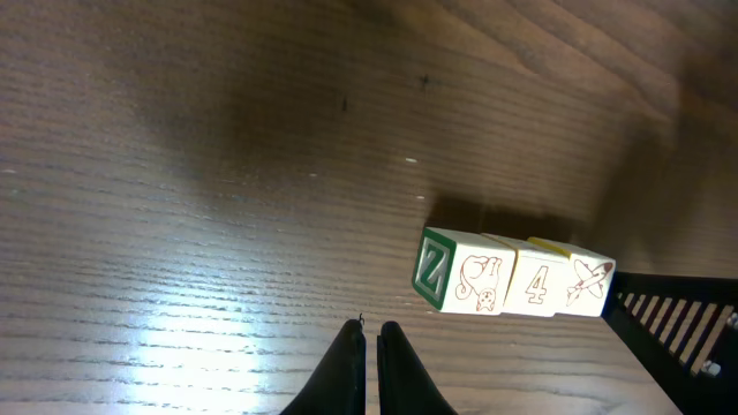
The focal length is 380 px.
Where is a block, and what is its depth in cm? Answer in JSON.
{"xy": [465, 263], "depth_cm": 15.0}
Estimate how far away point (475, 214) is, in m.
0.184
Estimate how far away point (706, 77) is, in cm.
22.0
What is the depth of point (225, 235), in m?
0.148
